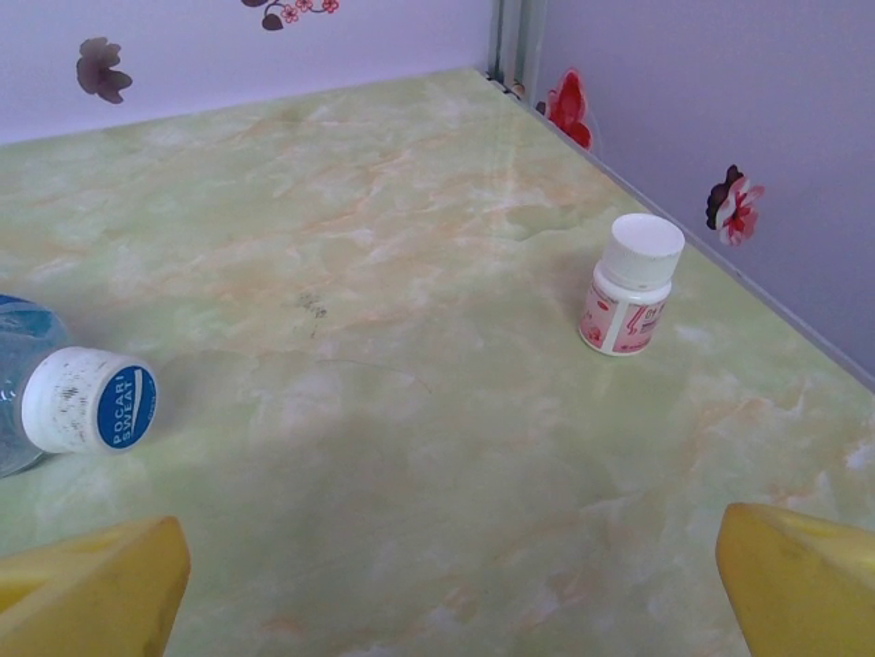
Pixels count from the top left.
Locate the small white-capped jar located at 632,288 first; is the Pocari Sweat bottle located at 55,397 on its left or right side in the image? Left.
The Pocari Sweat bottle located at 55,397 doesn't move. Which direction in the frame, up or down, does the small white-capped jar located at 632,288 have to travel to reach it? Down.
